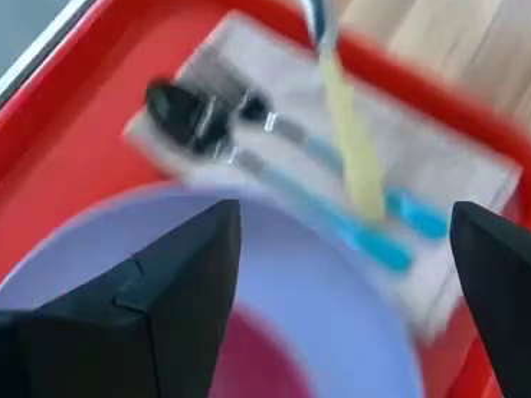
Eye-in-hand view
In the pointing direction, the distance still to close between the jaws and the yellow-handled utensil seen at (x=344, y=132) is 18.1 cm.
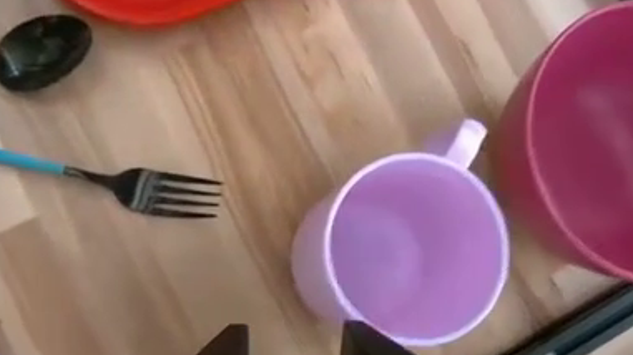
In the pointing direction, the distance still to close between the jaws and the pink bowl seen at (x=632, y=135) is 24.2 cm.
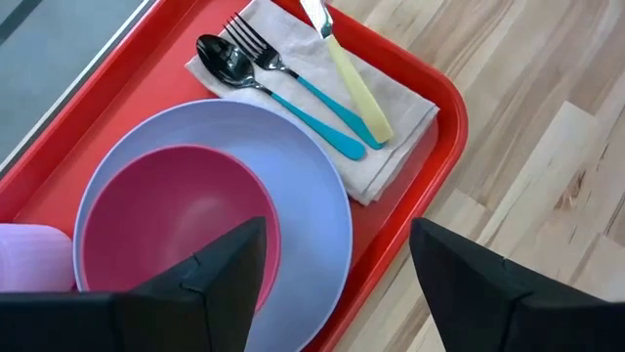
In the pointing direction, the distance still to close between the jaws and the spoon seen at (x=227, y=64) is 24.3 cm.
